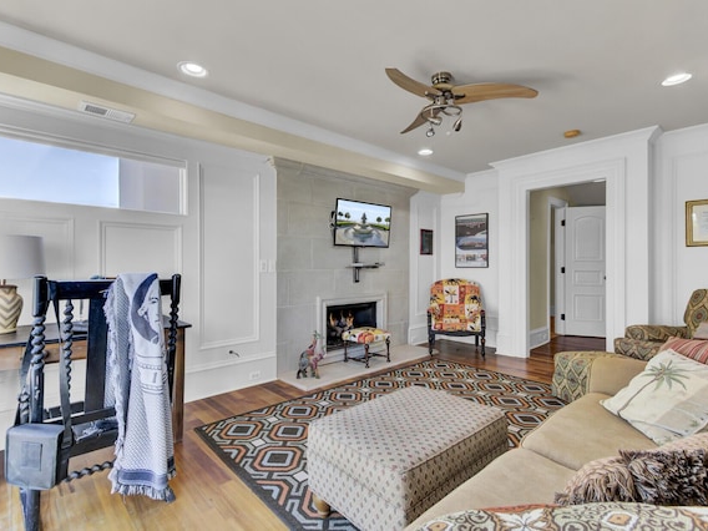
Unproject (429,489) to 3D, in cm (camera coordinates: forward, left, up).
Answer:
(143, -29, -85)

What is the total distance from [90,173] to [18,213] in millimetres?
523

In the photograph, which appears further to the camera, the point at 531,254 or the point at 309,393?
the point at 531,254

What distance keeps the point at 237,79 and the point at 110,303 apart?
172cm

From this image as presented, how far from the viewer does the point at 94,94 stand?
7.71 ft

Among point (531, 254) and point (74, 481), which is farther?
point (531, 254)

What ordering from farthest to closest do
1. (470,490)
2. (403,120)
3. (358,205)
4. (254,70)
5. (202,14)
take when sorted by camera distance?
(358,205), (403,120), (254,70), (202,14), (470,490)

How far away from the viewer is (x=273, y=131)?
3212 mm

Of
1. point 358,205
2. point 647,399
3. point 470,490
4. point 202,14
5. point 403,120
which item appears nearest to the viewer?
point 470,490

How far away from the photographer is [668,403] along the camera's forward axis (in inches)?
59.0

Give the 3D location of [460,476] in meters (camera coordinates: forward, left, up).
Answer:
(1.56, -0.44, -0.88)

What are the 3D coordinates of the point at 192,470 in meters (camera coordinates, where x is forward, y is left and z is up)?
(2.17, 0.91, -1.16)

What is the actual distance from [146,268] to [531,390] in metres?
3.42

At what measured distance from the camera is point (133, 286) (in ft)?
5.72

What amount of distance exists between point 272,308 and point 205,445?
5.16ft

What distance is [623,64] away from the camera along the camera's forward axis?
2.36 meters

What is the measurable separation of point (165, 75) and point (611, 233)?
4173mm

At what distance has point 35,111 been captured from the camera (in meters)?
2.56

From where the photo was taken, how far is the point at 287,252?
3.99 metres

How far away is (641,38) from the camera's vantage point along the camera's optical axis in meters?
2.09

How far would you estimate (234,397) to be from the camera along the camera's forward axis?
3.33 metres

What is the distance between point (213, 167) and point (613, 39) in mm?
3066

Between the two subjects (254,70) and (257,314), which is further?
(257,314)
